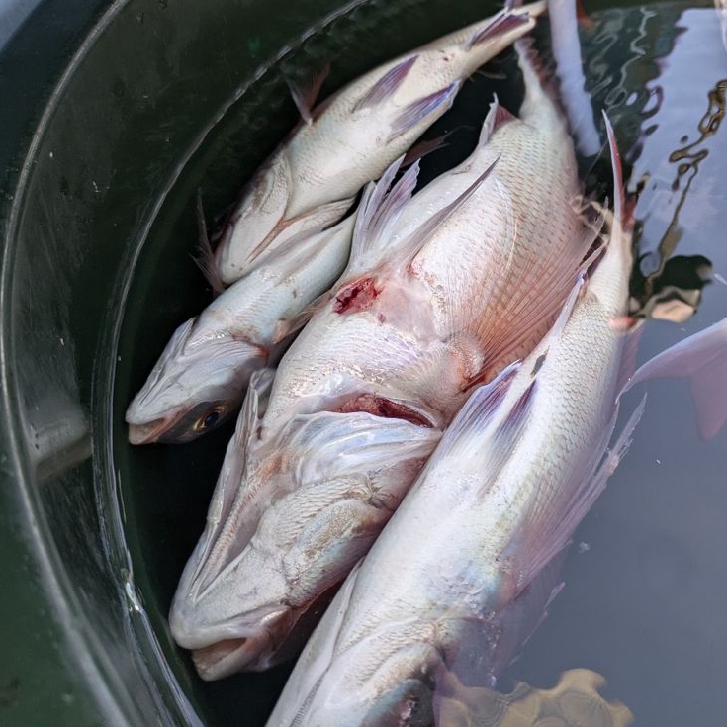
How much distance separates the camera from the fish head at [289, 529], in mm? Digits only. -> 599
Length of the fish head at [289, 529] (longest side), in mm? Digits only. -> 161
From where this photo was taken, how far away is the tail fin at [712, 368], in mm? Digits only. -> 739
